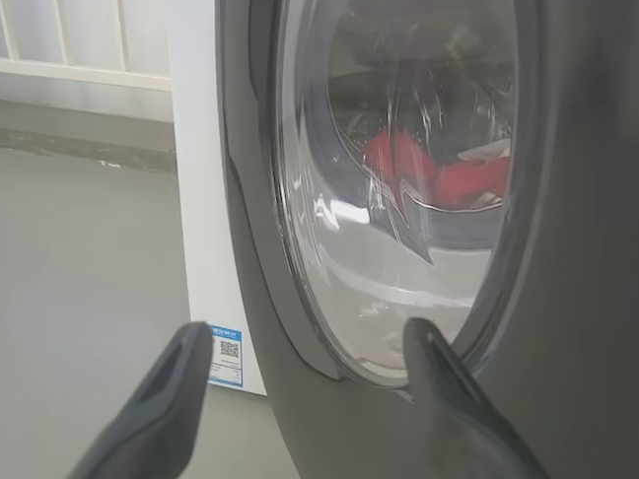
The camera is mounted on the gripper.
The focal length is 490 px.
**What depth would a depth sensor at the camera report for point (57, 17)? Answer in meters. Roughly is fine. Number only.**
1.19

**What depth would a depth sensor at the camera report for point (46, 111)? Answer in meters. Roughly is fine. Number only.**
1.42

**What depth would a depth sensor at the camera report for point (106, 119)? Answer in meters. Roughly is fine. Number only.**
1.40

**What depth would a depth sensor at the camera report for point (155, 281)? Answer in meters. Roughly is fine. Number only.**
0.95

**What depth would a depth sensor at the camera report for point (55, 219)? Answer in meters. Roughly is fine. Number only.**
1.12

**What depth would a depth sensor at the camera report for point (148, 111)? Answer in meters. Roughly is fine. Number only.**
1.39

